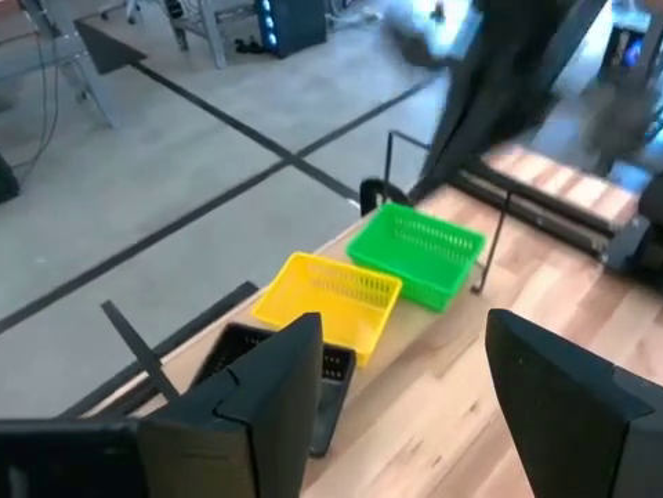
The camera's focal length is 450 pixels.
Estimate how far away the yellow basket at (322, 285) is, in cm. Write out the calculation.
Physical size: about 15.0 cm
Edges: (277, 275), (384, 325)
Apparent size = sqrt((384 - 277)^2 + (325 - 275)^2) = 118 px
Depth = focal length * physical size / apparent size = 450 * 15.0 / 118 = 57.2 cm
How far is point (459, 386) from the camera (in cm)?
55.9
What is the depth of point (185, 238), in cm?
209.2
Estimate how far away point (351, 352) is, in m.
0.48
